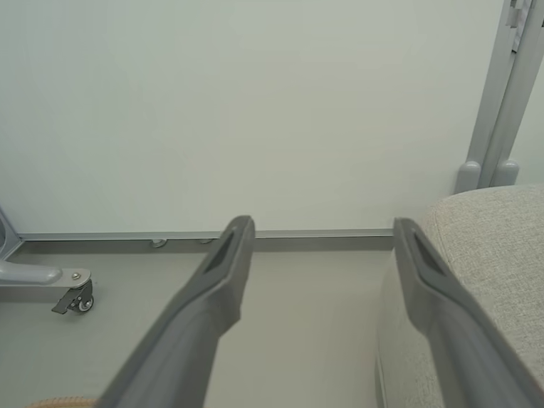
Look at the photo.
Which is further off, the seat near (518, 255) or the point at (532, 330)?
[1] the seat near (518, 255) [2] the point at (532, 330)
1
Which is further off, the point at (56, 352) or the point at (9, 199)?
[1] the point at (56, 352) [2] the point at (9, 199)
2
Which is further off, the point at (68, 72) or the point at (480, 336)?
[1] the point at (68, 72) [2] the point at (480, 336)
1
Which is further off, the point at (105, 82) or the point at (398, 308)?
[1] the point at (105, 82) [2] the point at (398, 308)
1
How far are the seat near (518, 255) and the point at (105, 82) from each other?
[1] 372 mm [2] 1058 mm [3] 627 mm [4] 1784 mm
3
